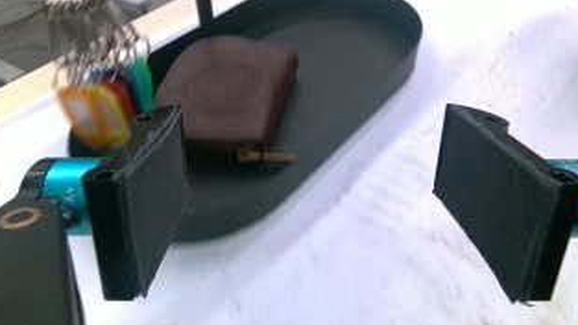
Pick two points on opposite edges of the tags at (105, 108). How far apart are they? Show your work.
True size ≈ 5.0 cm
Edge pixels: (73, 124), (150, 88)
Size in pixels = sqrt((150 - 73)^2 + (124 - 88)^2) = 85 px
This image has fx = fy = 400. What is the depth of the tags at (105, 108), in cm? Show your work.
Distance = focal length * true size / size in pixels = 400 * 5.0 / 85 = 23.5 cm
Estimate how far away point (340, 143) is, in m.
0.270
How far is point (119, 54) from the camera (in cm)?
23.0
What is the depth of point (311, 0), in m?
0.394
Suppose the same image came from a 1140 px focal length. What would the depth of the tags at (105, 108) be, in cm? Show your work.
Distance = focal length * true size / size in pixels = 1140 * 5.0 / 85 = 67.1 cm
